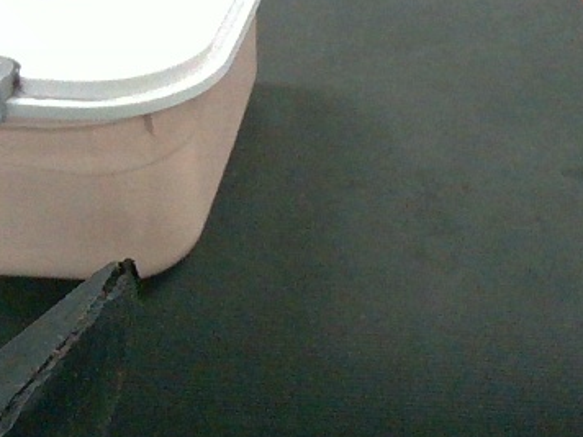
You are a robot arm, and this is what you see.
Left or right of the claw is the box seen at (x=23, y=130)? Left
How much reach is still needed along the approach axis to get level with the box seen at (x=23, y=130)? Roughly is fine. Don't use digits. Twenty centimetres
